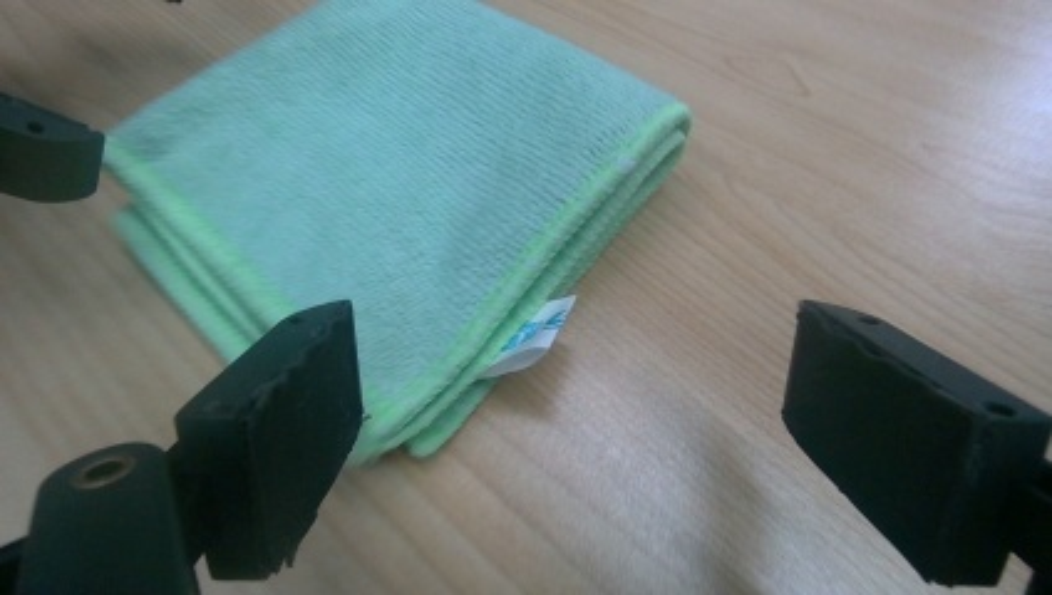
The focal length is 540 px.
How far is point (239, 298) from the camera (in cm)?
13.2
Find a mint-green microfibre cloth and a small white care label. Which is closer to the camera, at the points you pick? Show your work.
Mint-green microfibre cloth: at (403, 164), depth ≈ 15.0 cm
Small white care label: at (532, 340), depth ≈ 11.9 cm
Depths: 11.9 < 15.0
Closer: small white care label
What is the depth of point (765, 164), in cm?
16.5
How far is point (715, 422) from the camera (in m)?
0.125
